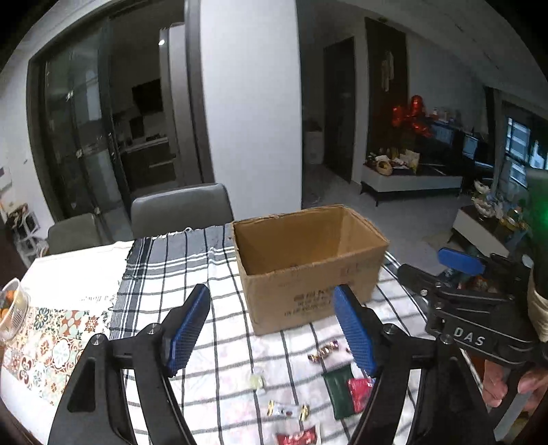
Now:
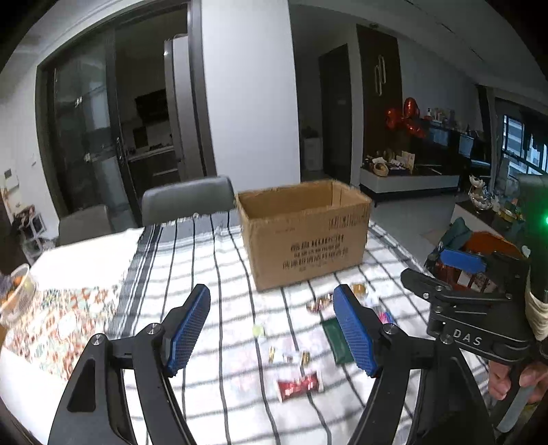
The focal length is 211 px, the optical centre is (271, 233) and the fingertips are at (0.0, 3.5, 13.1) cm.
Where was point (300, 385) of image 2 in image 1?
[299, 440]
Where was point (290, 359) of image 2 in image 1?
[289, 414]
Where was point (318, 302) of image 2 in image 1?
[321, 350]
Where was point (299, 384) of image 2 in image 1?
[298, 439]
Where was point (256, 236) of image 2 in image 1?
[255, 290]
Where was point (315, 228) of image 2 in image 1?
[322, 277]
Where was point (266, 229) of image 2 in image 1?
[268, 284]
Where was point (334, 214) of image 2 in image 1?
[345, 262]
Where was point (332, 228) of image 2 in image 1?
[342, 276]
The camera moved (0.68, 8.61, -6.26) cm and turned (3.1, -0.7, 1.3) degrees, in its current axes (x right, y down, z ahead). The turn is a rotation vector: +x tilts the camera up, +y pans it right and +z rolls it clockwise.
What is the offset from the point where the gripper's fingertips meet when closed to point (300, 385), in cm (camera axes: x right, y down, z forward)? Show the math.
Same point in image 1: (299, 440)
Lens distortion: too large to triangulate
Estimated depth: about 22.2 cm
Right of the camera: about 3.9 cm
Down from the camera: about 20.1 cm
Offset = (right, down, depth) - fingertips = (3.9, 20.1, 22.2) - (0.0, 3.5, 13.1) = (3.9, 16.6, 9.1) cm
Is that point where the fingertips would close? no
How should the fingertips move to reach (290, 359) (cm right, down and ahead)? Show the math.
Same point in image 1: (289, 414)
Lens distortion: too large to triangulate
Estimated depth: about 26.6 cm
Right of the camera: about 2.8 cm
Down from the camera: about 18.5 cm
Offset = (right, down, depth) - fingertips = (2.8, 18.5, 26.6) - (0.0, 3.5, 13.1) = (2.8, 15.0, 13.5) cm
Is that point where the fingertips would close? no
